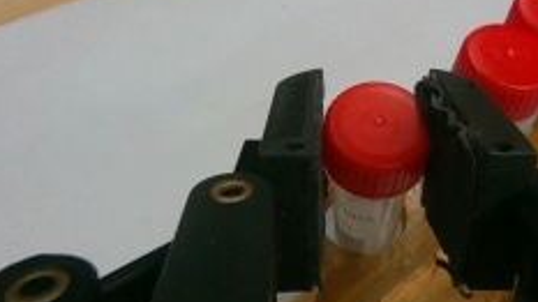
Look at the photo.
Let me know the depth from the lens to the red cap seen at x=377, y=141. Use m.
0.080 metres.
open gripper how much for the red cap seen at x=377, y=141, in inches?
0.7 inches.
